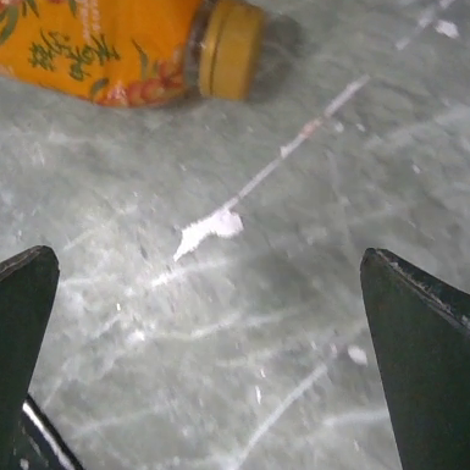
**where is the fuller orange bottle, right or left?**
left

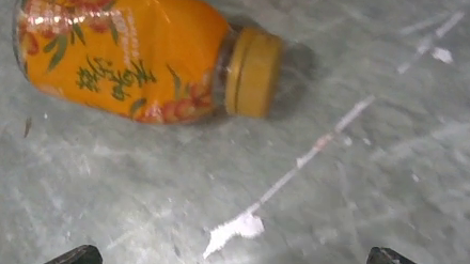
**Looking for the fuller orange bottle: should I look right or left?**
left

